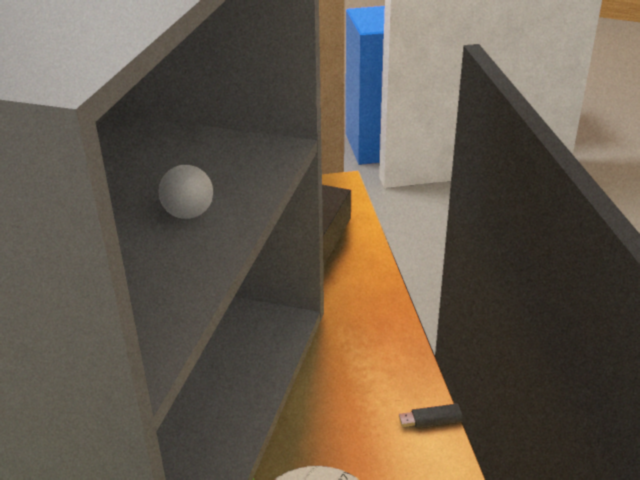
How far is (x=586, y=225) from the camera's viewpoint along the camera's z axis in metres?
0.731

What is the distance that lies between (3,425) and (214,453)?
0.234 metres

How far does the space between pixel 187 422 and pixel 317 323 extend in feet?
0.571

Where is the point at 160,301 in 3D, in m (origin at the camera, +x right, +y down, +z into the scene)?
(-0.105, 0.040, 0.538)

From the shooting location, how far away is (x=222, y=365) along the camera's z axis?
30.16 inches

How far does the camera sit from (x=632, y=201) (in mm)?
2087

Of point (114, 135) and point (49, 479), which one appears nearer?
point (49, 479)

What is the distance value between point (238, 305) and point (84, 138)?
0.506 meters

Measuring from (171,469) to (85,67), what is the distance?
15.86 inches

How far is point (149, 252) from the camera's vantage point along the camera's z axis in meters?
0.582

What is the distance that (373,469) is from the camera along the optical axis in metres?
0.682

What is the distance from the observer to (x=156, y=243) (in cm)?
59.1

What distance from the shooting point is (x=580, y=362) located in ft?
2.545

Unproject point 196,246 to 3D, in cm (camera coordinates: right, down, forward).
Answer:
(-8.8, 0.5, 58.7)

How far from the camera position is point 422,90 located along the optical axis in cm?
200.2

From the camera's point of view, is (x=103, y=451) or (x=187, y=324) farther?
(x=187, y=324)

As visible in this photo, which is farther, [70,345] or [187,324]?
[187,324]

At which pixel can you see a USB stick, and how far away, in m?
(431, 416), 0.716 m
